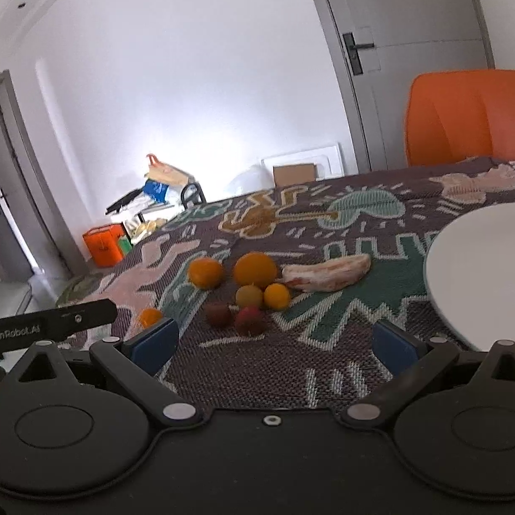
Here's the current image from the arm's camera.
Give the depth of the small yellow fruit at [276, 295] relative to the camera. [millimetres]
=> The camera is 273 millimetres from the small yellow fruit at [276, 295].
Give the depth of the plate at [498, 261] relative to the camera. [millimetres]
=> The camera is 222 millimetres from the plate at [498, 261].
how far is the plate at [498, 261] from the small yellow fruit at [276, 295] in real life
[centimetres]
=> Roughly 20.2 centimetres in a straight line.
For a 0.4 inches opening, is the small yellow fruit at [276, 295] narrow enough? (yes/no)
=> no
